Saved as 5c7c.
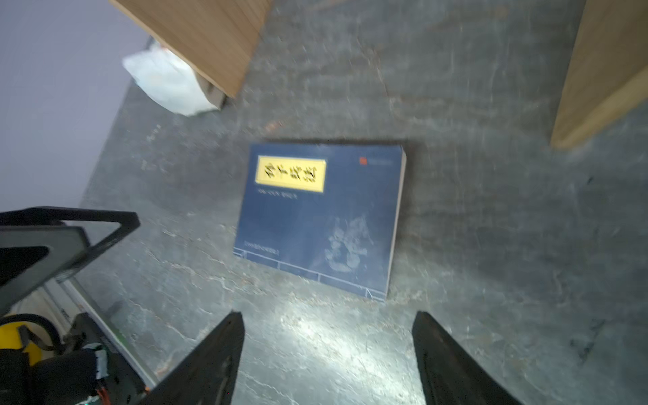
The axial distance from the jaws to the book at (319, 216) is 14.0 centimetres.
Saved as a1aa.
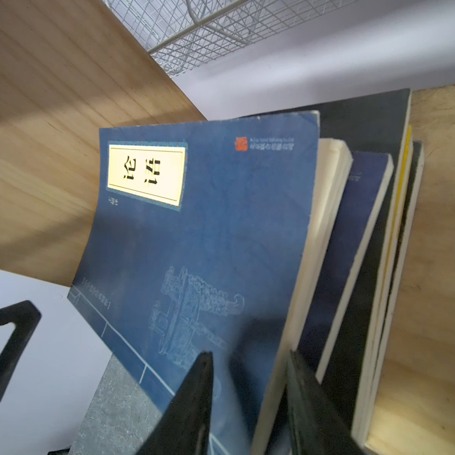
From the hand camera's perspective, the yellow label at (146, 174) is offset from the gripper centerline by 3.7 centimetres up.
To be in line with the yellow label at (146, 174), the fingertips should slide 6.4 centimetres to the left.
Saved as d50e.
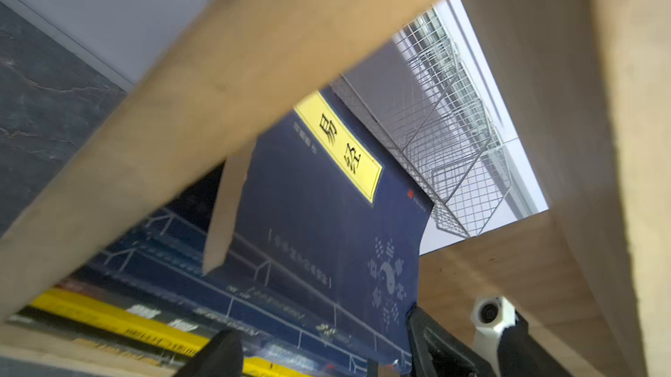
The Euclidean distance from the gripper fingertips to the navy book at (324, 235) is 8.7 centimetres.
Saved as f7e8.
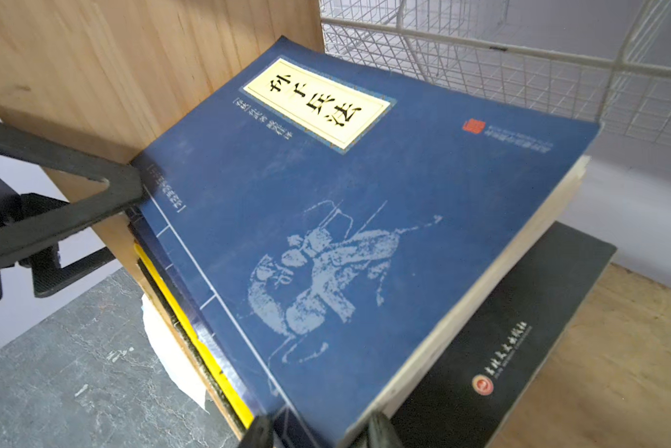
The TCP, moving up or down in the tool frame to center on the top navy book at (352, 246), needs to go 3.5 centimetres up.
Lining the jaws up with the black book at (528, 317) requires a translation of 8.0 centimetres to the right and 0.9 centimetres up.
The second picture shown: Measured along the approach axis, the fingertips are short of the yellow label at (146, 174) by 9.9 centimetres.
